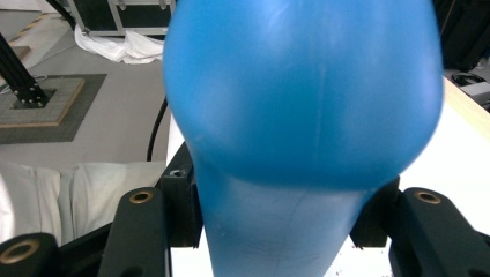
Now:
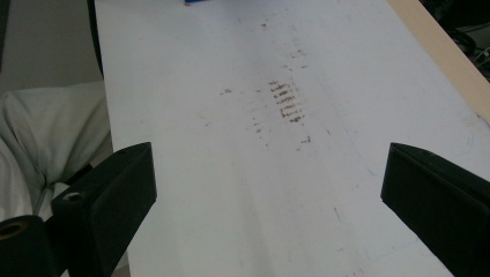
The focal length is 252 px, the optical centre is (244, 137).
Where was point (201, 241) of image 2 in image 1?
out of view
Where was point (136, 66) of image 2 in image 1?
hidden
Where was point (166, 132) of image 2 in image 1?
hidden
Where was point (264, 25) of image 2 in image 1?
hidden
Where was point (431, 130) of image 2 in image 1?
out of view
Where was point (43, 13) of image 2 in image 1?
[124, 96]
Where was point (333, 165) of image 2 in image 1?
out of view
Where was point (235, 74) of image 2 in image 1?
hidden
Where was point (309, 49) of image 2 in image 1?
hidden
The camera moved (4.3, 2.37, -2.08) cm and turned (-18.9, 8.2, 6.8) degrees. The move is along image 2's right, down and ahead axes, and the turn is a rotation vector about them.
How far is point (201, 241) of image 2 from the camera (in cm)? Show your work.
In image 1: out of view, so can't triangulate
Depth by eye ≈ 27.6 cm
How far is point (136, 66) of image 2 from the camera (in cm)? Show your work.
In image 1: hidden, so can't triangulate
Depth by eye ≈ 36.6 cm
